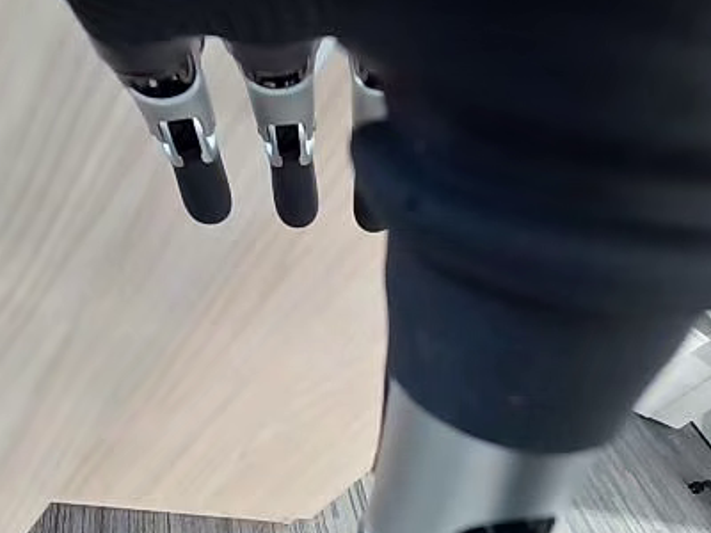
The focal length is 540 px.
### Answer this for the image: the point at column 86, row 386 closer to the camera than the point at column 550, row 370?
No.

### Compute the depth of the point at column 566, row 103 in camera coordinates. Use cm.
About 4.9 centimeters.

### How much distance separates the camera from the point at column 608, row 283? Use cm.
About 5.4 centimeters.

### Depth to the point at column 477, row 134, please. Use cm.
About 5.4 centimeters.

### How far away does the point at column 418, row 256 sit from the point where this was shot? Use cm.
About 6.2 centimeters.

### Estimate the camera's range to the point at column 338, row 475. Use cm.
About 81.0 centimeters.

